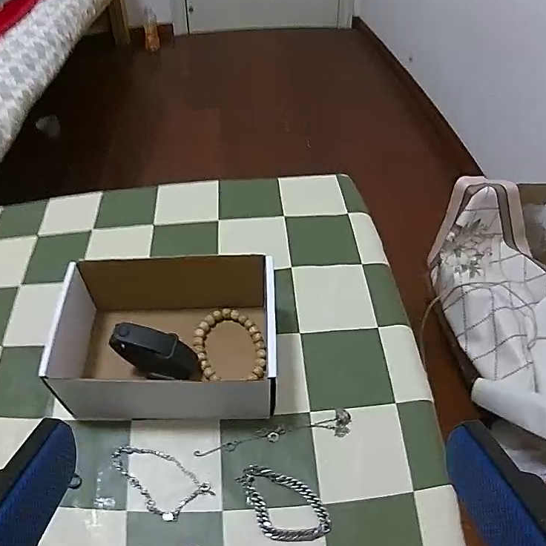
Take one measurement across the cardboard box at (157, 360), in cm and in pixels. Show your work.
Actual size: about 14.0 cm
Endpoints: (156, 258), (159, 418)
Apparent size = sqrt((159 - 156)^2 + (418 - 258)^2) = 160 px
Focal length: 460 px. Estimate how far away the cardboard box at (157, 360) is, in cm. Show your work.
Depth = focal length * actual size / apparent size = 460 * 14.0 / 160 = 40.2 cm
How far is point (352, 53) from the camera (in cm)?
193.2
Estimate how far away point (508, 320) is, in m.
0.719
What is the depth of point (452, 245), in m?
0.799
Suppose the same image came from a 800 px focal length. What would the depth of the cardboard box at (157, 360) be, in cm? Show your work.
Depth = focal length * actual size / apparent size = 800 * 14.0 / 160 = 70.0 cm
